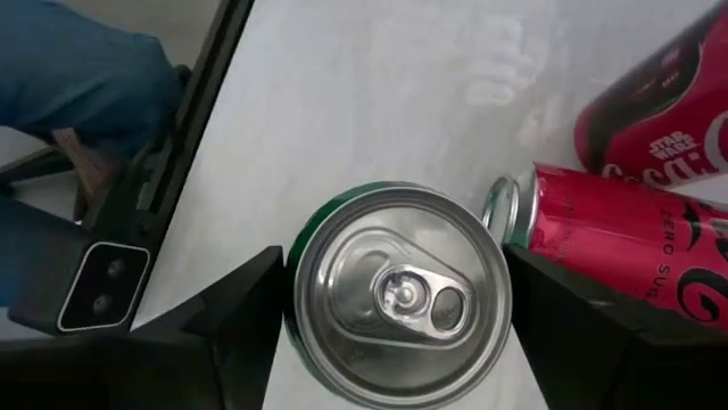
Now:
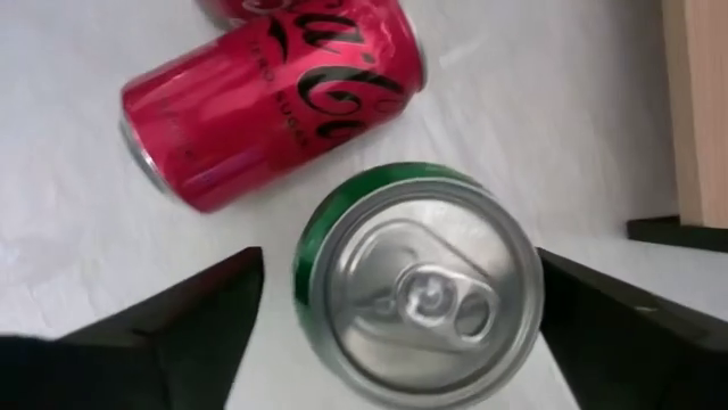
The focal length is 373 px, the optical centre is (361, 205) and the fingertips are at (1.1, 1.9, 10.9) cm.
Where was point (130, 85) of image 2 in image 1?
[546, 170]
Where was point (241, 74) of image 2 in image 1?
[644, 232]
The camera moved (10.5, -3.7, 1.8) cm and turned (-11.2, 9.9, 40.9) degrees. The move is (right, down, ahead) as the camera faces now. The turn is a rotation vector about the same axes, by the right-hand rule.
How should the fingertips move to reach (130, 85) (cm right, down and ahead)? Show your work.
In image 1: (546, 170)
Lens distortion: small
With the camera's turn undone = (546, 170) rotated by (11.2, -9.9, -40.9) degrees = (393, 10)
Parallax in x = 393 - 130 = 263 px
Pixels from centre = 393 - 361 = 32 px
Depth = (focal length × move right - pixels from centre × move ahead) / parallax = (373 × 10.5 - 32 × 1.8) / 263 = (3916.5 - 57.6) / 263 = 3858.9 / 263 = 14.7 cm
Right of the camera = (x - centre x) × depth / focal length = (130 - 361) × 14.7 / 373 = -9.1 cm
Down from the camera = (y - centre y) × depth / focal length = (85 - 205) × 14.7 / 373 = -4.7 cm
From the fingertips = (right, down, depth) - fingertips = (-9.1, -4.7, 14.7) - (1.1, 1.9, 10.9) = (-10.2, -6.6, 3.8) cm
Between the fingers? no
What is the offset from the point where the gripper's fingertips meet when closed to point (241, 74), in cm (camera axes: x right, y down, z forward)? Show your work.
In image 1: (644, 232)
Lens distortion: small
With the camera's turn undone = (644, 232) rotated by (11.2, -9.9, -40.9) degrees = (498, 4)
Parallax in x = 498 - 241 = 257 px
Pixels from centre = 498 - 361 = 137 px
Depth = (focal length × move right - pixels from centre × move ahead) / parallax = (373 × 10.5 - 137 × 1.8) / 257 = (3916.5 - 246.6) / 257 = 3669.9 / 257 = 14.3 cm
Right of the camera = (x - centre x) × depth / focal length = (241 - 361) × 14.3 / 373 = -4.6 cm
Down from the camera = (y - centre y) × depth / focal length = (74 - 205) × 14.3 / 373 = -5.0 cm
From the fingertips = (right, down, depth) - fingertips = (-4.6, -5.0, 14.3) - (1.1, 1.9, 10.9) = (-5.7, -6.9, 3.4) cm
Between the fingers? no
